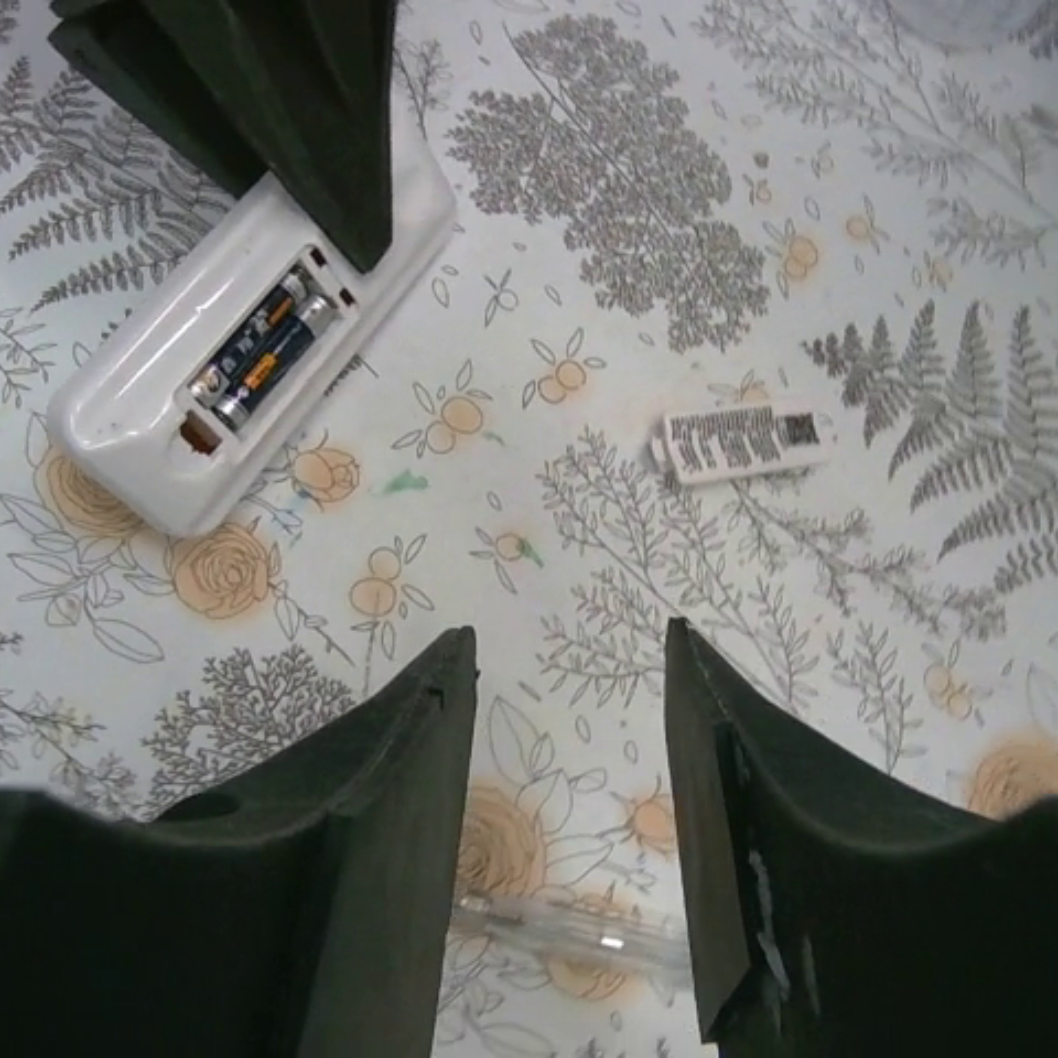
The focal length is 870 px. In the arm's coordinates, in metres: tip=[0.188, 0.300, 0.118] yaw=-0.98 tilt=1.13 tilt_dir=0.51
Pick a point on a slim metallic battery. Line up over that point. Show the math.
Slim metallic battery: at (236, 353)
Going straight down, the gripper lands at: (519, 693)
Gap right in the image ≈ -0.074 m
Gap up in the image ≈ 0.078 m
Image right, in the arm's axes = (cos(yaw), sin(yaw)) = (cos(-0.98), sin(-0.98)) = (0.557, -0.830)
Image up, in the arm's axes = (-sin(yaw), cos(yaw)) = (0.830, 0.557)
Move = gap right · image right + gap up · image up = -0.074 · (0.557, -0.830) + 0.078 · (0.830, 0.557) = (0.024, 0.105) m
Target = tip + move = (0.188, 0.300) + (0.024, 0.105) = (0.212, 0.405) m
Length of the move = √(0.024² + 0.105²) = 0.108 m
Lined up already (within 0.02 m)? 0.108 ≥ 0.02, so no
